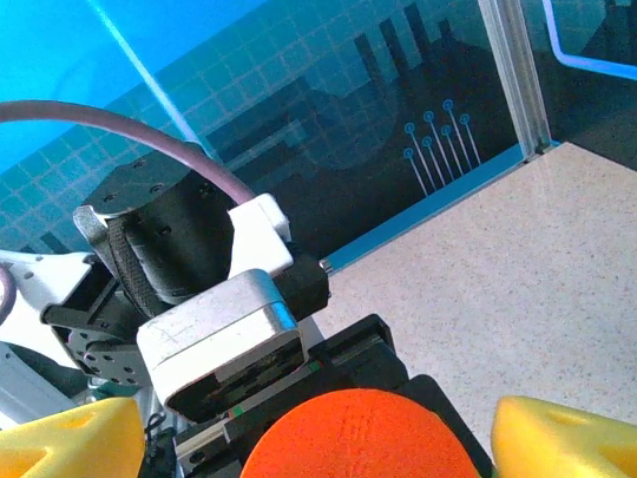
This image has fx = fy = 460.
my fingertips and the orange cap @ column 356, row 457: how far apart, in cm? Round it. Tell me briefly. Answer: Right now, the orange cap @ column 356, row 457 is 1 cm from the gripper tips.
